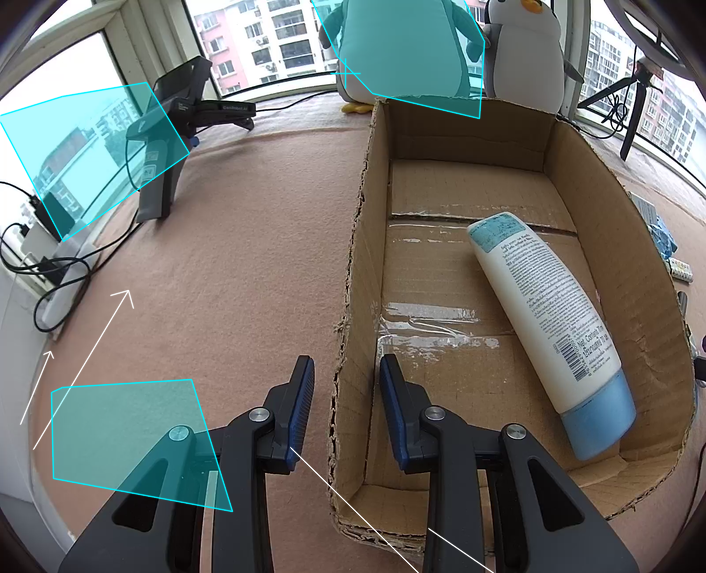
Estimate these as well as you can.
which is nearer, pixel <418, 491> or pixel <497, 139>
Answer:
pixel <418, 491>
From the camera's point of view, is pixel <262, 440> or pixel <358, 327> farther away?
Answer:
pixel <358, 327>
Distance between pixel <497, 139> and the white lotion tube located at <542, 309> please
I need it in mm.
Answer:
162 millimeters
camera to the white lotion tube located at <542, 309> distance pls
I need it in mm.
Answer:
101 millimeters
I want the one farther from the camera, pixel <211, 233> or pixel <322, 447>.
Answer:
pixel <211, 233>
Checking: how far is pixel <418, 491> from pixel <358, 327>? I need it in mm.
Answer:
85 millimeters
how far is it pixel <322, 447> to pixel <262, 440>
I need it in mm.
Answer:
58 millimeters
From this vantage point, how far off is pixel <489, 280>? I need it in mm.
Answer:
134 millimeters
